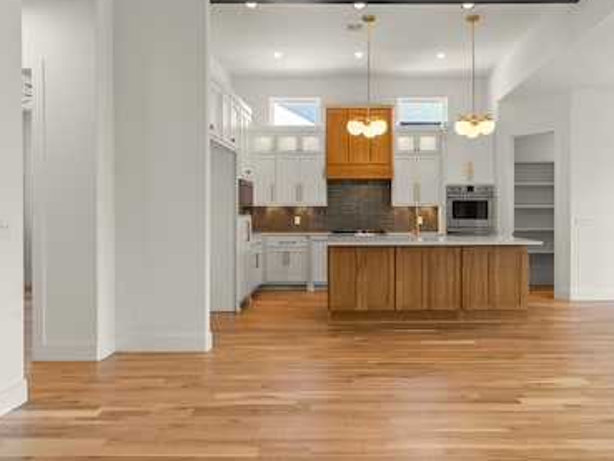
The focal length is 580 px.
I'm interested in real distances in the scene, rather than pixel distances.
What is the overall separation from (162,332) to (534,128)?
5825 millimetres

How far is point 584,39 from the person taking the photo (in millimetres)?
5217

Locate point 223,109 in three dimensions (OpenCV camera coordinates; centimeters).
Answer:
(-91, -136, 662)

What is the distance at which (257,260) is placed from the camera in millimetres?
8563

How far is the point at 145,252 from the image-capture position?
4914mm

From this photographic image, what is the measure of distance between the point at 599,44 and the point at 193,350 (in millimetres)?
4700

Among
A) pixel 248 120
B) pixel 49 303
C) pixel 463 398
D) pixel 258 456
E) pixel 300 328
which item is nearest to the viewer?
pixel 258 456

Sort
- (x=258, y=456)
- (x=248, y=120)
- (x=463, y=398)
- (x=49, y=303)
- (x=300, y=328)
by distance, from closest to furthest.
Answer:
(x=258, y=456) < (x=463, y=398) < (x=49, y=303) < (x=300, y=328) < (x=248, y=120)

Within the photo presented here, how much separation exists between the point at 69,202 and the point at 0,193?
125 cm

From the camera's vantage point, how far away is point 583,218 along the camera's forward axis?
7.48m

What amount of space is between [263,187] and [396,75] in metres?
2.73

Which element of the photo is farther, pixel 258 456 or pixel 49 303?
pixel 49 303

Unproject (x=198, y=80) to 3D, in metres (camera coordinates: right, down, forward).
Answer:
(-0.87, -1.23, 4.85)

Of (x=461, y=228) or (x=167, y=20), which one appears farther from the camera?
(x=461, y=228)

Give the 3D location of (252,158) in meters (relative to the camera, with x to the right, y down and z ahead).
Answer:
(-0.82, -1.10, 9.02)

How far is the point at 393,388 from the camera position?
3722mm

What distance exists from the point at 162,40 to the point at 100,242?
5.55ft

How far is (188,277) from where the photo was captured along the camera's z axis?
16.1 feet

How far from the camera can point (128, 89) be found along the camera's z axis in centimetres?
489

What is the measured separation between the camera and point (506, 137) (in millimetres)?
8364

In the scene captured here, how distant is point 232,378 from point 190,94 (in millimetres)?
2301

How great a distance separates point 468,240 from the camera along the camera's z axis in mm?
6273

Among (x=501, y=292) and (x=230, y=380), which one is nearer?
(x=230, y=380)
